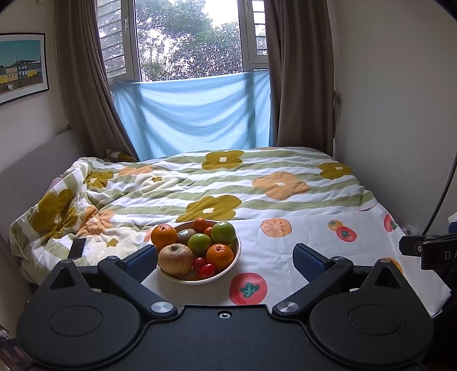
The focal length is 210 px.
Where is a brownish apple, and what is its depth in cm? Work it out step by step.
Position in the image: (175, 259)
Edge pixels: (168, 274), (183, 244)
Size in pixels = √((183 − 168)² + (274 − 244)²) = 34 px
Real size ≈ 6.7 cm
Distance = focal length × real size ÷ size in pixels = 210 × 6.7 ÷ 34 = 41.4 cm
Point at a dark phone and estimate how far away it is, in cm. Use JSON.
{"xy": [77, 248], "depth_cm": 75.0}
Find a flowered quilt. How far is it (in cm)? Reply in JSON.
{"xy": [214, 182], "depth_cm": 113.7}
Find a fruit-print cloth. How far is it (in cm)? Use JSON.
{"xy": [285, 243], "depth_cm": 48.7}
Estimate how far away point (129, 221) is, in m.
0.92
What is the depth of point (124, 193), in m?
1.13
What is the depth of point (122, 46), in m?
1.28
